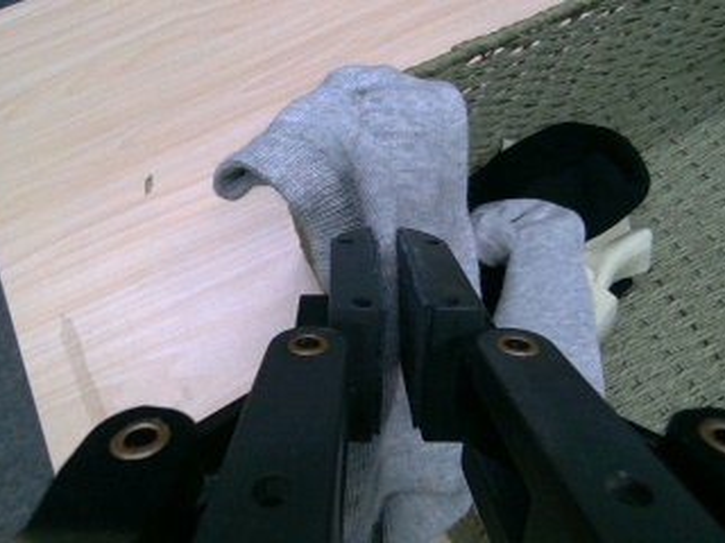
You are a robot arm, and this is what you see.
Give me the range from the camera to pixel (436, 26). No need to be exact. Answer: Its depth is about 39 centimetres.
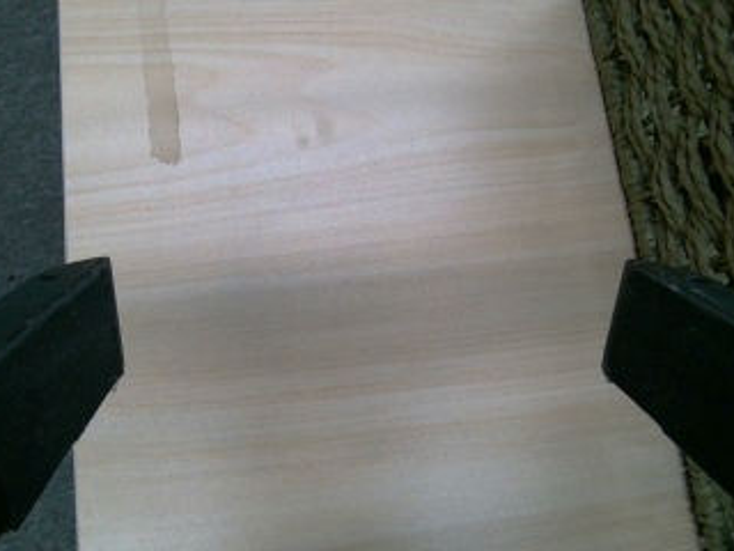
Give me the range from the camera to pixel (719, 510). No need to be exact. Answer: Its depth is about 16 centimetres.
